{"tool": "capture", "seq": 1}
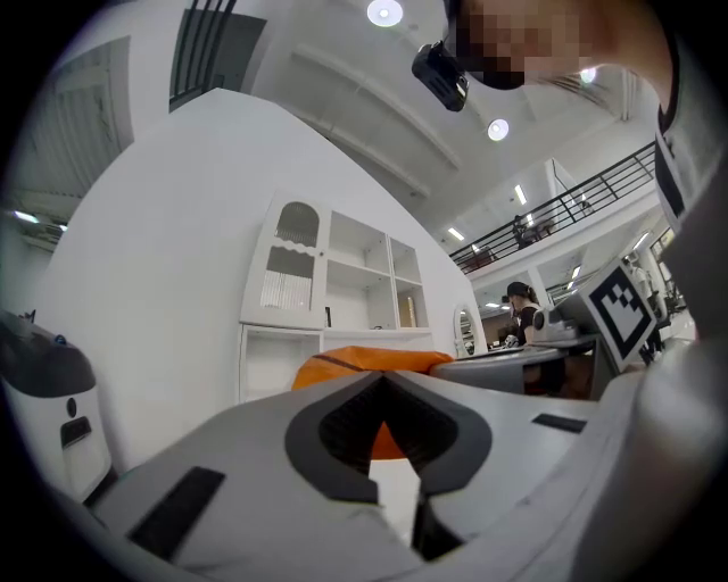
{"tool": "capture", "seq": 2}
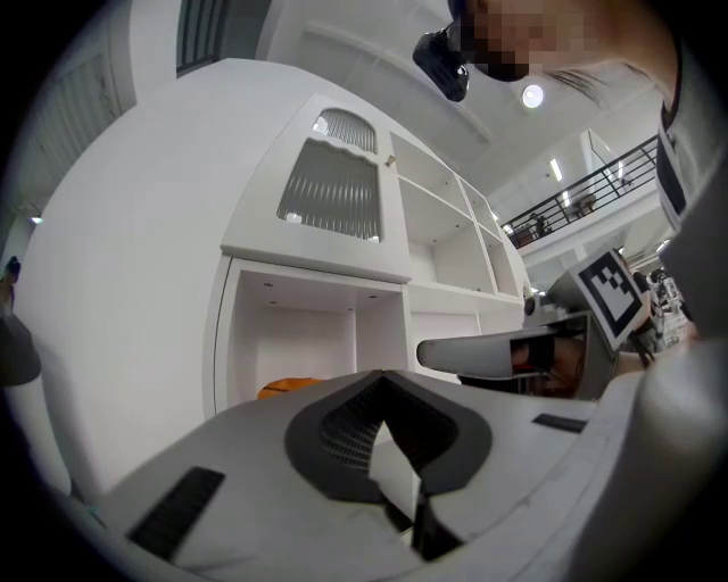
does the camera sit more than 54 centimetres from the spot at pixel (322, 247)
No.
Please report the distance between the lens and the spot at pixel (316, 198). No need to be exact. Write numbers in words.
Twenty-five centimetres.
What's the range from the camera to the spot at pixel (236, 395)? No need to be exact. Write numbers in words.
Eighteen centimetres.
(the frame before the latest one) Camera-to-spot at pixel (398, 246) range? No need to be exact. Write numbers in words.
One hundred fifteen centimetres.
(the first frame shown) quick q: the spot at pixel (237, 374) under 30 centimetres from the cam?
No.
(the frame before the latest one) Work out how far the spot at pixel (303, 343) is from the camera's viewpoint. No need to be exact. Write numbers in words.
Seventy-four centimetres.
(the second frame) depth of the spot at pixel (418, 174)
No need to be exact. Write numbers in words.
Sixty-six centimetres.
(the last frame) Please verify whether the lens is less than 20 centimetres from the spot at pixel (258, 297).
No.
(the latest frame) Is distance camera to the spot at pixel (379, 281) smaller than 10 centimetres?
No.
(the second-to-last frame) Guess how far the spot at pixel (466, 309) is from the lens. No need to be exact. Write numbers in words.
One hundred ninety-eight centimetres.
